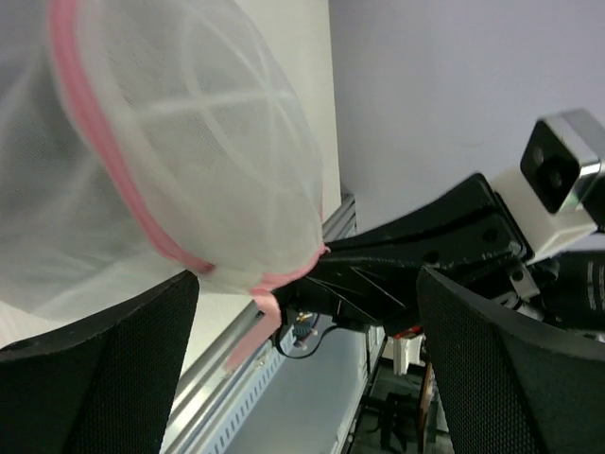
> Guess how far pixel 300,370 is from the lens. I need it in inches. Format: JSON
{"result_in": 25.1}
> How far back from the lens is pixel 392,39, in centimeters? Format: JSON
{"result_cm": 65.6}
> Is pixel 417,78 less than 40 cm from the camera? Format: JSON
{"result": false}
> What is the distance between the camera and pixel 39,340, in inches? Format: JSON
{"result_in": 3.0}
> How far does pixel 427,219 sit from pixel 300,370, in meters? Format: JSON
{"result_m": 0.493}
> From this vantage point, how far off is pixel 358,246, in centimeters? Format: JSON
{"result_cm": 22.0}
